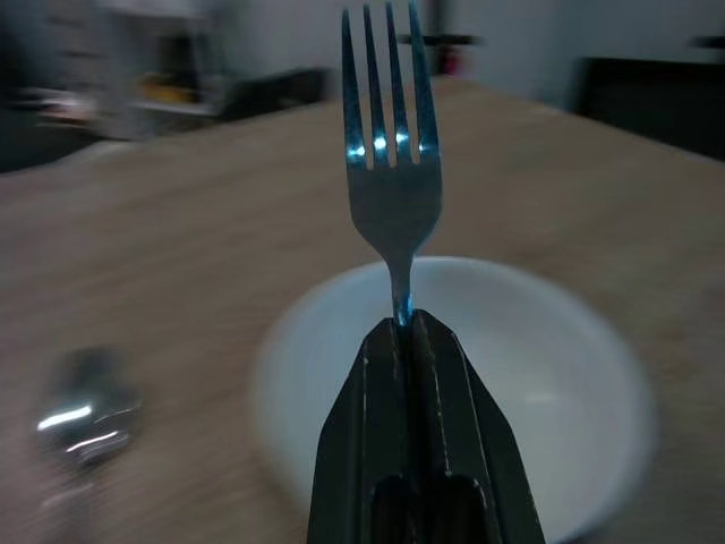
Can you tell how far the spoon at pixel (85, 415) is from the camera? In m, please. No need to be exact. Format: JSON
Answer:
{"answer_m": 0.24}
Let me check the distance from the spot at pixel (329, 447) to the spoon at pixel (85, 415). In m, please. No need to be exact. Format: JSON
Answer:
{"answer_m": 0.23}
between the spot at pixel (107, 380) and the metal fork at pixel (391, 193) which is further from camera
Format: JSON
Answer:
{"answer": "spot at pixel (107, 380)"}
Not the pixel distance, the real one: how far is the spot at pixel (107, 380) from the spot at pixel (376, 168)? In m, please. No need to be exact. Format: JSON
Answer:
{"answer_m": 0.22}
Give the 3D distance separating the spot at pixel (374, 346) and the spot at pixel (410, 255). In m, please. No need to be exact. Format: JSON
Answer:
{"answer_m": 0.04}
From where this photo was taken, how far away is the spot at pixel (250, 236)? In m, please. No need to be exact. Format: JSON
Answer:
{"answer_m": 0.38}
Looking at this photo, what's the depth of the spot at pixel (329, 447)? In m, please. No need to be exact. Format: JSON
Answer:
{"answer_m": 0.07}
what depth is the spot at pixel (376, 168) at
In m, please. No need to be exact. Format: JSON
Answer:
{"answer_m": 0.12}
